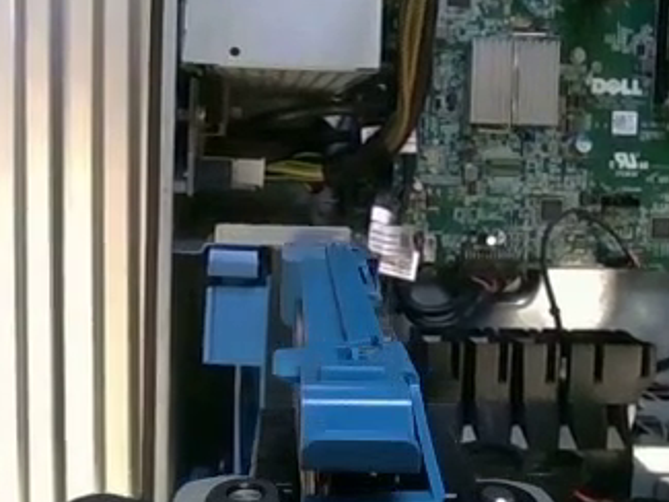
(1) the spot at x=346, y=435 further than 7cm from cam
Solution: Yep
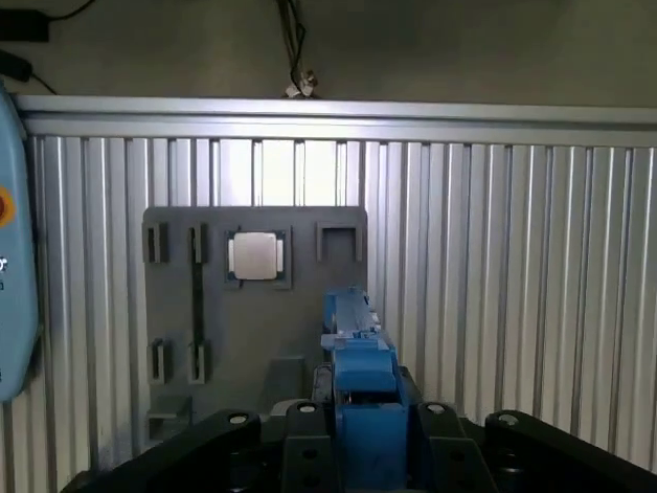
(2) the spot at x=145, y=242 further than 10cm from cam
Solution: Yep
